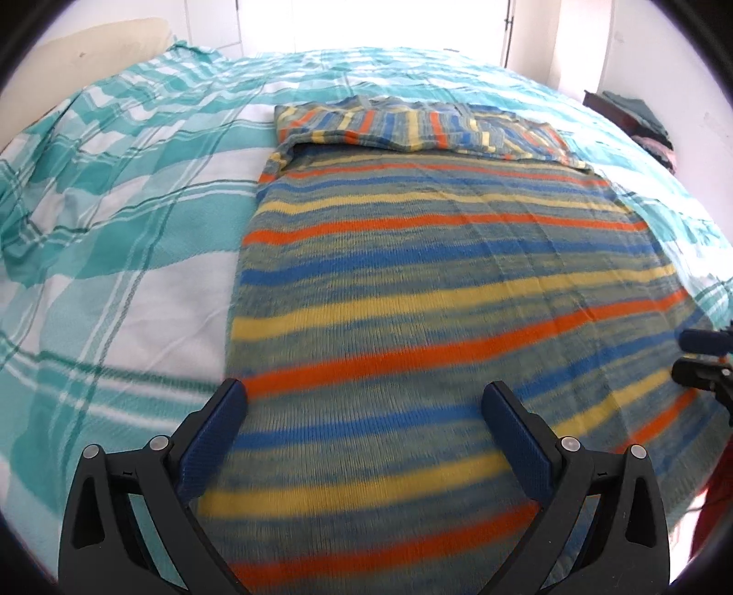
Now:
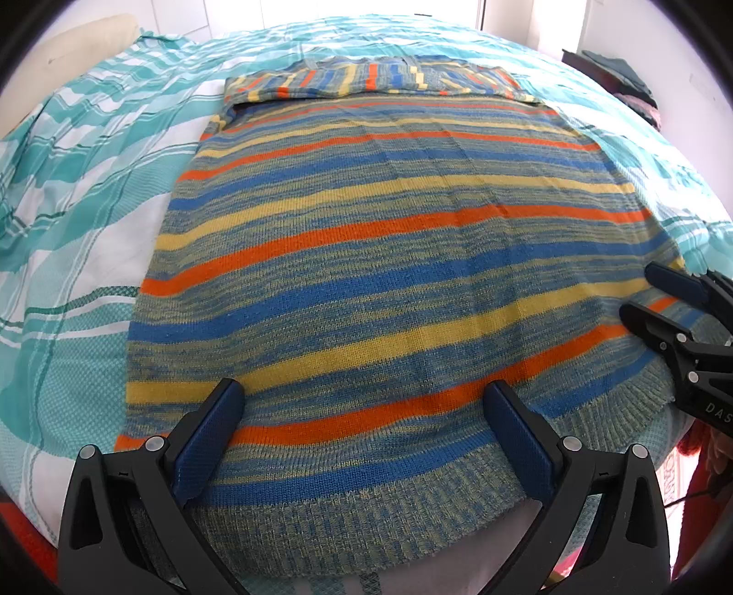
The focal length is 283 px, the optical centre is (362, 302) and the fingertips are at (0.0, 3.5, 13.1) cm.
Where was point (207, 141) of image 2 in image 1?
[272, 186]
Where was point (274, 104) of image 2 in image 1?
[338, 148]
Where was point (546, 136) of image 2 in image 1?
[605, 217]
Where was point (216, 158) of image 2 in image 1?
[290, 215]
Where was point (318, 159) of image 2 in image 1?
[420, 244]
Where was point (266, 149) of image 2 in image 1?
[354, 216]
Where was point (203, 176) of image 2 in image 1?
[280, 240]
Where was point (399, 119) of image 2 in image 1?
[484, 194]
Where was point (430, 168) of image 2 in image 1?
[528, 267]
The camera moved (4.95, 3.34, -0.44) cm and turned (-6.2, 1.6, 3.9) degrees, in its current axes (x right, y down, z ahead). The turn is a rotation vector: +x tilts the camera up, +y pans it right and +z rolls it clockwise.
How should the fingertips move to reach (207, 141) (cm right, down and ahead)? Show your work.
In image 1: (272, 186)
Lens distortion: too large to triangulate
Depth: about 17.6 cm
Right of the camera: about -12.5 cm
Down from the camera: about -13.1 cm
From the fingertips = (right, down, depth) - fingertips = (-12.5, -13.1, 17.6) - (0.0, 3.5, 13.1) = (-12.5, -16.6, 4.5) cm
Between the fingers? no
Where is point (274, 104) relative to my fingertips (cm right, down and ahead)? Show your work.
In image 1: (338, 148)
Lens distortion: too large to triangulate
Depth: about 21.7 cm
Right of the camera: about -8.6 cm
Down from the camera: about -19.5 cm
From the fingertips = (right, down, depth) - fingertips = (-8.6, -19.5, 21.7) - (0.0, 3.5, 13.1) = (-8.6, -23.0, 8.6) cm
Between the fingers? no
